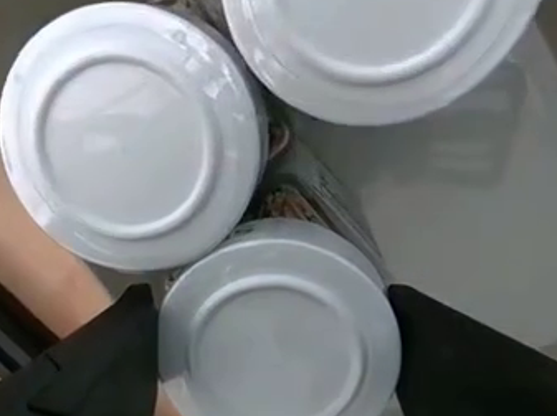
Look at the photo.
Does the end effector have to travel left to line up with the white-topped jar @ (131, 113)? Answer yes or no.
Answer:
yes
